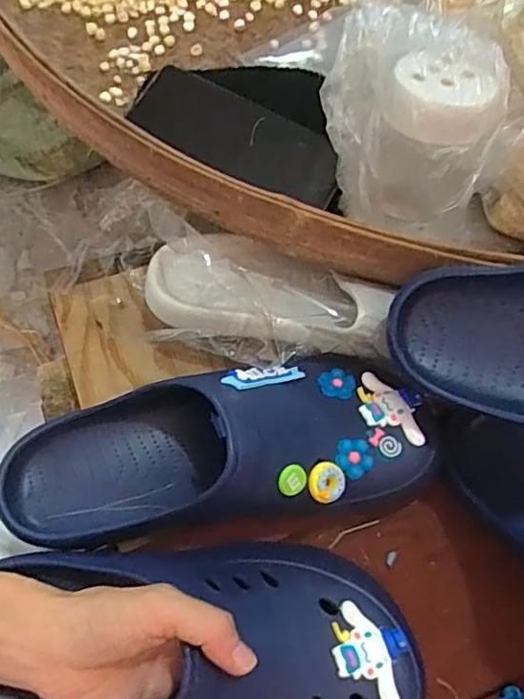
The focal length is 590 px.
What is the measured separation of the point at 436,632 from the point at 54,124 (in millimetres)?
1205

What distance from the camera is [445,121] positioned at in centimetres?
34.2

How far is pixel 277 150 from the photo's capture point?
0.45 meters

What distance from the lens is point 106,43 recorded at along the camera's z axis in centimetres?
55.4

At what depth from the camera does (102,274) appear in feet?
1.62

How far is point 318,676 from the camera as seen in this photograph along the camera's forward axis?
32.3 cm

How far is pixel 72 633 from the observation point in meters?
0.28

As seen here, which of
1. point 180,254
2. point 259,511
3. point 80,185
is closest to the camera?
point 259,511

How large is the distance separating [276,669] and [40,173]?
1.24 m

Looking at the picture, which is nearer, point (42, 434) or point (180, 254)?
point (42, 434)

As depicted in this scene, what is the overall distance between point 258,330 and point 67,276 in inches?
6.64

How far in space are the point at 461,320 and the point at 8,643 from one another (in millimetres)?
306

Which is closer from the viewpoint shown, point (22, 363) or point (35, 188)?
point (22, 363)

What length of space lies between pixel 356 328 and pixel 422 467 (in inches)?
3.94

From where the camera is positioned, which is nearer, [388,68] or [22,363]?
[388,68]

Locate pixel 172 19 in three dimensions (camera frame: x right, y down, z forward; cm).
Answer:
(-8.5, -31.6, 56.8)

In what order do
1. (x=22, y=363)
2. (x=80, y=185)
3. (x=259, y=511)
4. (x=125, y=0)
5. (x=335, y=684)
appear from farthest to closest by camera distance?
(x=80, y=185)
(x=22, y=363)
(x=125, y=0)
(x=259, y=511)
(x=335, y=684)

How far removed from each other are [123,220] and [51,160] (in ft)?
2.82

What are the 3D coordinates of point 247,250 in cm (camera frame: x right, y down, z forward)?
(-1.1, -7.5, 44.7)

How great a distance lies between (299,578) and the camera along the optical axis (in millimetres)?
354

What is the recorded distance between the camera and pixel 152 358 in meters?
0.46

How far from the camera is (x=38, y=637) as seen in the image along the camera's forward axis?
11.13 inches

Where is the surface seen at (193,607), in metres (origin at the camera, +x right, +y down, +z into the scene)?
(-0.033, 0.125, 0.283)
